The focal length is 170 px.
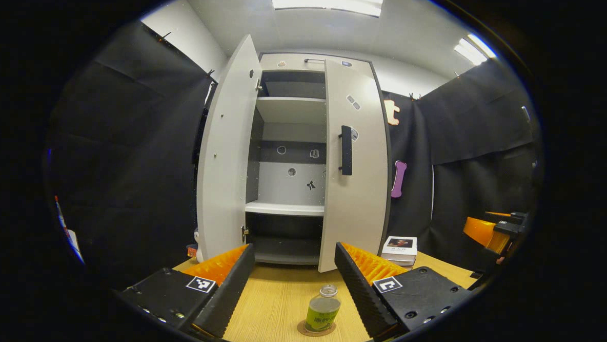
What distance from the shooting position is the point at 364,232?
421 millimetres

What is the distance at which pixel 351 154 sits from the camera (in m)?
0.40

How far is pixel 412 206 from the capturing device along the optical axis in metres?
0.94

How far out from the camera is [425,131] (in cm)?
98.2

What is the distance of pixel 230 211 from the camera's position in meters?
0.35

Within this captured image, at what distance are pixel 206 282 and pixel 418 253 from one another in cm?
97.5

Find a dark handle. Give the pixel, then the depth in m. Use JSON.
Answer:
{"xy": [346, 150], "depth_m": 0.396}

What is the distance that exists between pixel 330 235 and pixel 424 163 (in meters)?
1.04

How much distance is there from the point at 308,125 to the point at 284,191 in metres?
0.38

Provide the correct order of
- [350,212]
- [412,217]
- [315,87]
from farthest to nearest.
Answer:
[412,217] > [315,87] > [350,212]

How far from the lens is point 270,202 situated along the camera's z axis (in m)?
0.73

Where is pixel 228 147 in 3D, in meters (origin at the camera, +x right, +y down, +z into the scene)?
(-0.168, -0.061, 0.336)

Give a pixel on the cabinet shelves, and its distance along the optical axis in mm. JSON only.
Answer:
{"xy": [285, 209], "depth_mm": 485}

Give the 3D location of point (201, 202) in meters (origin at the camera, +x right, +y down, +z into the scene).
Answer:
(-0.166, 0.059, 0.227)

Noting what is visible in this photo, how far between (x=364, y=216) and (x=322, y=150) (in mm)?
433

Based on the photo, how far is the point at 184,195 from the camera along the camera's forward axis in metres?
0.78

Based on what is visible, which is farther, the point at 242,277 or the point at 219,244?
the point at 219,244

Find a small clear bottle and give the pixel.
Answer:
(323, 312)

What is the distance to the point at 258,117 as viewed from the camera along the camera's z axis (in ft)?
2.04

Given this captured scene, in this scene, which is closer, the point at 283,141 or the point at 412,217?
the point at 283,141
